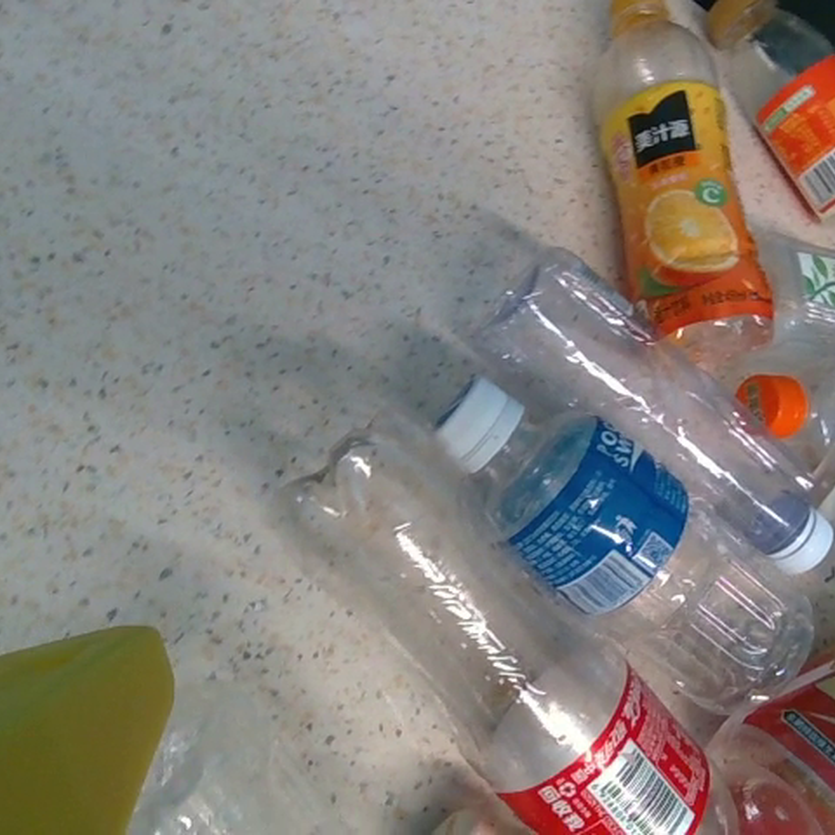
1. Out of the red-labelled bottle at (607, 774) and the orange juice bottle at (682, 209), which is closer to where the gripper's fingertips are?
the red-labelled bottle
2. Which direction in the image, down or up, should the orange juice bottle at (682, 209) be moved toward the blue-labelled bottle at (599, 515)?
down
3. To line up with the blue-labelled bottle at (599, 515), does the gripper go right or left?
right
